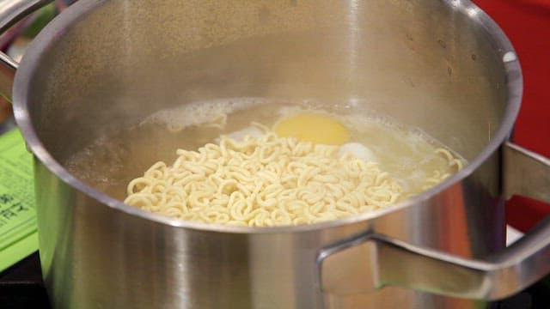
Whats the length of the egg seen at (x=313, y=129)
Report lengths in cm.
Roughly 3.6 cm.
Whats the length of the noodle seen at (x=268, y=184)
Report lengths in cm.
Roughly 14.9 cm.
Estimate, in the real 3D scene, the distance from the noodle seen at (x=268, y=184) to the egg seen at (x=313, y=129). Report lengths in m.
Roughly 0.074 m in a straight line.
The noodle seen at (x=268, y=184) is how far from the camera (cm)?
About 67.5 cm from the camera.
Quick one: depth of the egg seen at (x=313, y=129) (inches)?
Roughly 29.2 in.
